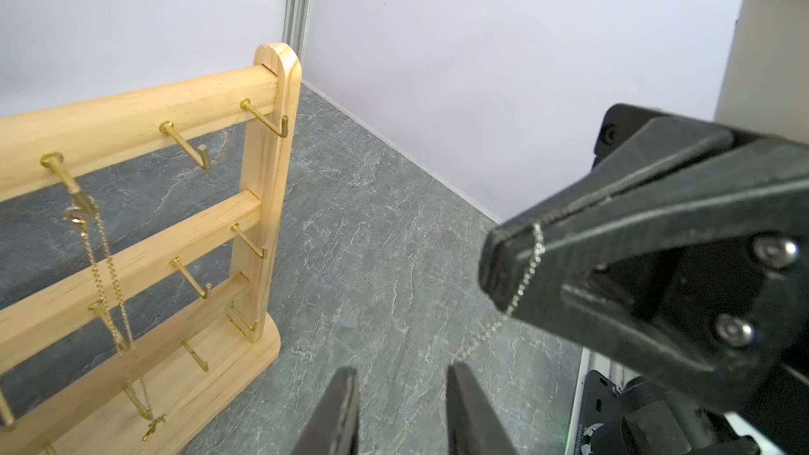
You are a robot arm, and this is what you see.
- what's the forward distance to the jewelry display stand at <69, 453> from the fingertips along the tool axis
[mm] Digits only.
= 85
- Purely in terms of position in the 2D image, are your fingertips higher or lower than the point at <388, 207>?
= lower
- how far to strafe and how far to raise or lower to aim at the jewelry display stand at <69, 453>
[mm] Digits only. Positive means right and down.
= -236, 191
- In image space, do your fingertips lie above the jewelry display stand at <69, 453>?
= yes
